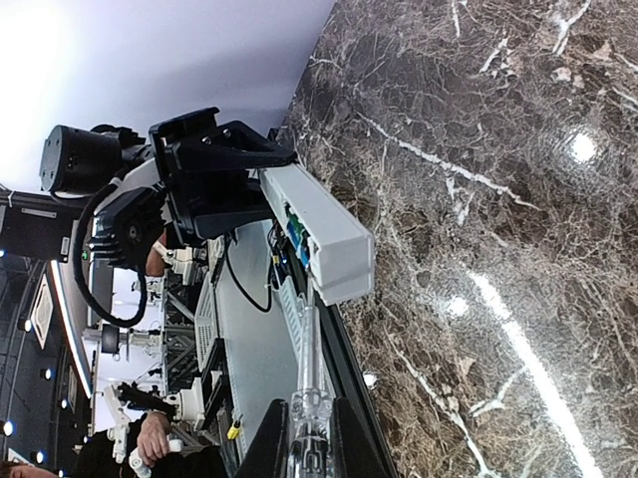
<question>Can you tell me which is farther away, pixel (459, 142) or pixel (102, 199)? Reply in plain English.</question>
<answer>Checking pixel (459, 142) against pixel (102, 199), the farther from the camera turns out to be pixel (459, 142).</answer>
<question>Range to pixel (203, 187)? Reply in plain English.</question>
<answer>Relative to the camera, pixel (203, 187) sits at a depth of 246 millimeters.</answer>
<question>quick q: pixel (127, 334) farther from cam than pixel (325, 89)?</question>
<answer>yes</answer>
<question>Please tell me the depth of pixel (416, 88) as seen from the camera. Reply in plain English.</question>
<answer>The depth of pixel (416, 88) is 316 millimeters.</answer>
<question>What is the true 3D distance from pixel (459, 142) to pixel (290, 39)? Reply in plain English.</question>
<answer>From pixel (459, 142) to pixel (290, 39) it is 475 millimeters.</answer>
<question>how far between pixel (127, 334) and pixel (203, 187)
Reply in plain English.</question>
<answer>Taking depth into account, pixel (127, 334) and pixel (203, 187) are 3517 millimeters apart.</answer>
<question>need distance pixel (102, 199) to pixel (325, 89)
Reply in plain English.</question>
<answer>In the real scene, pixel (102, 199) and pixel (325, 89) are separated by 418 millimeters, point to point.</answer>
